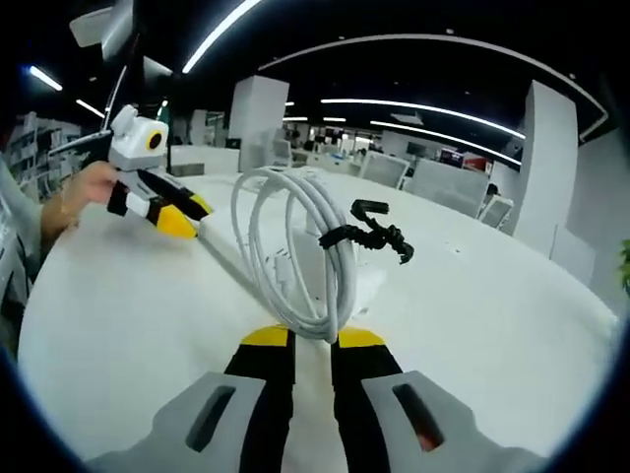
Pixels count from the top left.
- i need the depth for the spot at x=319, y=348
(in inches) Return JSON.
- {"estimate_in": 4.8}
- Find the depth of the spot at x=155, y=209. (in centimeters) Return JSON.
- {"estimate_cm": 17.7}
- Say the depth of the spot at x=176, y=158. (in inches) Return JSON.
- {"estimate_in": 61.7}
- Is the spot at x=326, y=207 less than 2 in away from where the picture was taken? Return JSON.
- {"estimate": false}
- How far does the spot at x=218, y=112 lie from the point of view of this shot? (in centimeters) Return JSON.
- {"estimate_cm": 412.4}
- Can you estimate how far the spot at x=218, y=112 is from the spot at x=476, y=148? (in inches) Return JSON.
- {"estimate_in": 239.1}
